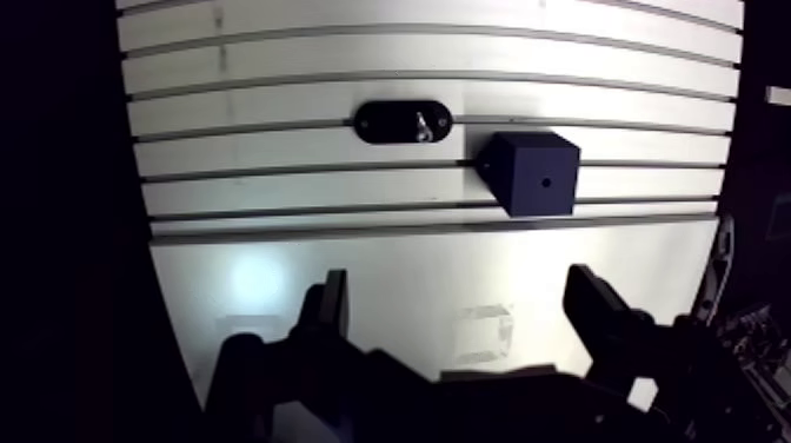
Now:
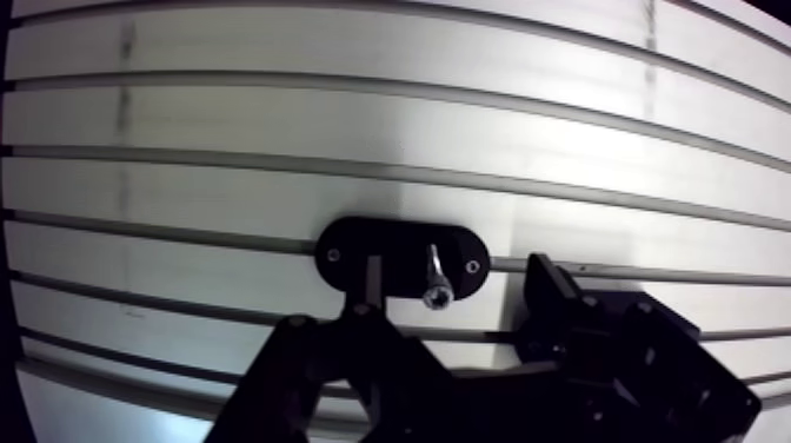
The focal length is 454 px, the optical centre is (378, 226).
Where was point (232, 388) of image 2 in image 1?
[310, 217]
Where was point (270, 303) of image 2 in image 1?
[330, 158]
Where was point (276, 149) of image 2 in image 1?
[324, 69]
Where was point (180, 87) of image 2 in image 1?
[260, 41]
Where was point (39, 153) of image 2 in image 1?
[158, 94]
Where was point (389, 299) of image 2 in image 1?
[398, 146]
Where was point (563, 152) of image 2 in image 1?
[489, 53]
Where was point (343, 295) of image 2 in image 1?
[374, 146]
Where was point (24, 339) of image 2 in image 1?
[152, 225]
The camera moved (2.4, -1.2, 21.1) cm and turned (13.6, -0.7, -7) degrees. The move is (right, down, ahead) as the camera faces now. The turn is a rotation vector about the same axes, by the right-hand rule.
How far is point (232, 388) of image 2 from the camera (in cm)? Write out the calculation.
Match in image 1: (310, 217)
Lens distortion: too large to triangulate
Depth by eye: about 29.3 cm
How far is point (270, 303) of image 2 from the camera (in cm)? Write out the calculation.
Match in image 1: (330, 158)
Lens distortion: small
Without the rotation = (330, 158) rotated by (-13.6, 0.7, 7) degrees = (338, 261)
Shift in x = 338 - 270 = 68 px
Pixels from centre = 338 - 378 = -40 px
Depth = (focal length * move right - pixels from centre * move ahead) / shift = (454 * 2.4 - (-40) * 21.1) / 68 = (1089.6 - (-844)) / 68 = 1933.6 / 68 = 28.4 cm
